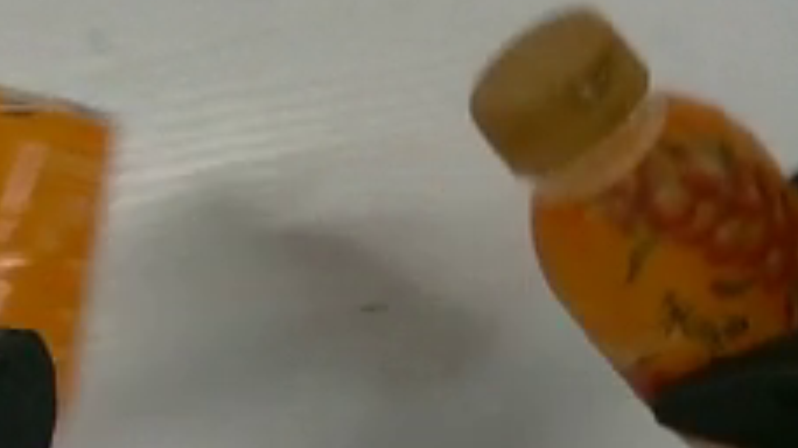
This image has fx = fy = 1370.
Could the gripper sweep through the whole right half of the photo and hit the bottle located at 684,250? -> yes
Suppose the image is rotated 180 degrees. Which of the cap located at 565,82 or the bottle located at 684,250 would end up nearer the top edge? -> the bottle
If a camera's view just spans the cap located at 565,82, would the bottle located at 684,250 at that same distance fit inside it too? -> no
